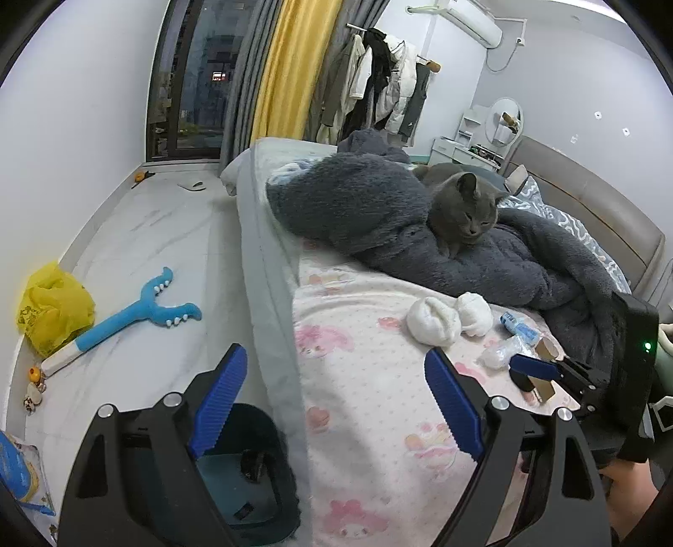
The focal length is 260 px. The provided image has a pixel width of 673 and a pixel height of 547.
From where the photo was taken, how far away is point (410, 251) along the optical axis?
1.198 ft

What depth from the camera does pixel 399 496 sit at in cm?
15.2

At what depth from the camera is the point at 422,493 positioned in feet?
0.494

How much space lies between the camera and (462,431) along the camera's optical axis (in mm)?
70

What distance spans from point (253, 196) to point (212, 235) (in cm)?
55.2

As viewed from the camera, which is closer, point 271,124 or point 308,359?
point 308,359

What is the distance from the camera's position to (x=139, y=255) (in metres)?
0.885

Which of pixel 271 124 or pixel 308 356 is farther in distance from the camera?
pixel 271 124

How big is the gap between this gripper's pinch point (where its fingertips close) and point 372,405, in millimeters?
123

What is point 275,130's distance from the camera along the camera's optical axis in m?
1.651

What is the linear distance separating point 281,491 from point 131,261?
101.6 centimetres

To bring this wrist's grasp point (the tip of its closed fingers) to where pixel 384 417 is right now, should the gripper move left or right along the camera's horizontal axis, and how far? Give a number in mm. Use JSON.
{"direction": "right", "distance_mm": 45}

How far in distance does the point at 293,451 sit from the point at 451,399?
0.273 m

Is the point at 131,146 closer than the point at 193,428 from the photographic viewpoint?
No

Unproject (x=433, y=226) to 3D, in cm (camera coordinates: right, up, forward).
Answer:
(17.1, 9.0, 41.6)

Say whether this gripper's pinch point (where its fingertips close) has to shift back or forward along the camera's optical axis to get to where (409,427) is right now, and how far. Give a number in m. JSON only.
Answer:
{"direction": "forward", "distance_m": 0.067}

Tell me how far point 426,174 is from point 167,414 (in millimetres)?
597

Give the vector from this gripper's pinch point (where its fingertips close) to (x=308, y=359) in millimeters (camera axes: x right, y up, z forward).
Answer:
(-28, -52, 138)

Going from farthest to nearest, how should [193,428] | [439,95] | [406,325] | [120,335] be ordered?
[439,95], [120,335], [406,325], [193,428]

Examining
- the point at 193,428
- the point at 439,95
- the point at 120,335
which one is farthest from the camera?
the point at 439,95

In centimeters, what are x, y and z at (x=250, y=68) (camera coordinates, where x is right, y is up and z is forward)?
(-56.8, 141.7, 124.4)

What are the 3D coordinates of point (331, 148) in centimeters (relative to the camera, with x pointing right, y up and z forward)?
(-1.5, 62.3, 113.2)

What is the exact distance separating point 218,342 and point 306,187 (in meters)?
0.579

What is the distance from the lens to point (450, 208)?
1.243ft

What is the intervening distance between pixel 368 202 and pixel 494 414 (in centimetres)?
29.3

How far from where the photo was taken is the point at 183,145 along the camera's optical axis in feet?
5.835

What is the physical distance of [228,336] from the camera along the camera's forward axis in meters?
0.732
